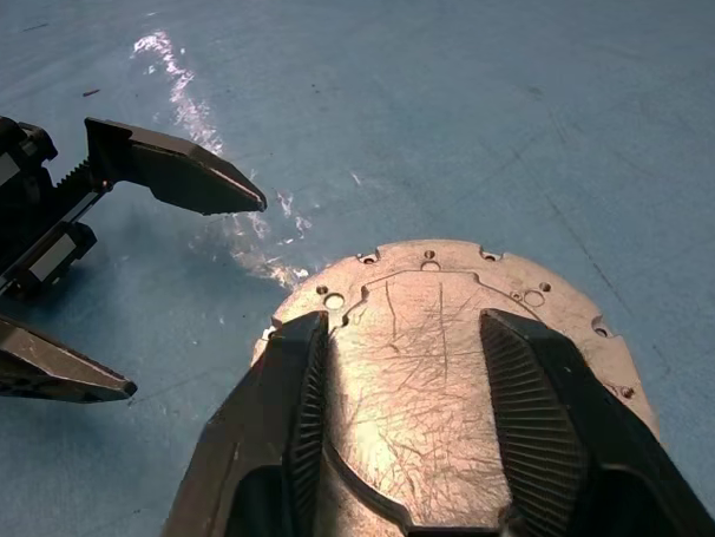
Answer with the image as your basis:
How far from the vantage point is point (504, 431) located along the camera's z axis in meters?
0.084

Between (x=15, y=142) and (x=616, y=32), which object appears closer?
(x=15, y=142)

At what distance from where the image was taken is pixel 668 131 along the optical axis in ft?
0.752

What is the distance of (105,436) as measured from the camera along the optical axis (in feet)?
0.498

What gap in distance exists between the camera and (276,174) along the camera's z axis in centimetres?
23.3

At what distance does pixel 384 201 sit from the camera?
0.213 meters

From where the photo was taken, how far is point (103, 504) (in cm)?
13.7

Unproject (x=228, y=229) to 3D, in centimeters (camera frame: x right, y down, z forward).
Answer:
(-5.8, -1.7, 20.9)

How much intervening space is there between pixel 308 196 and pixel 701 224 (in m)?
0.167

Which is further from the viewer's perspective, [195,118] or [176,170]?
[195,118]

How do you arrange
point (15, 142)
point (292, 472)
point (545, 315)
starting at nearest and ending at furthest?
1. point (292, 472)
2. point (545, 315)
3. point (15, 142)

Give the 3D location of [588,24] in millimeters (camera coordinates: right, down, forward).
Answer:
(147, -156, 297)

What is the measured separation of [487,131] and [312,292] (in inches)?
6.50

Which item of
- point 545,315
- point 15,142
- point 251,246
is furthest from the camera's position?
point 251,246

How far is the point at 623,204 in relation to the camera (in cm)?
20.3

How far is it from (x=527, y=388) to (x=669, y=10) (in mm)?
333

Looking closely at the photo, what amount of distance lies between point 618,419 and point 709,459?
0.316ft

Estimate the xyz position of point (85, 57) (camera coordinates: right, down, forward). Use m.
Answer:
(-0.197, -0.153, 0.333)

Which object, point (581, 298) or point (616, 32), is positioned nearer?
point (581, 298)

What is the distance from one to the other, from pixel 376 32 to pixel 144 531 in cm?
30.6

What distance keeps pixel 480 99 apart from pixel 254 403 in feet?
0.771

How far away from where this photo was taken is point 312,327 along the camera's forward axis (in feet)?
0.302

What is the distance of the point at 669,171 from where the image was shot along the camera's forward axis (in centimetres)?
21.3
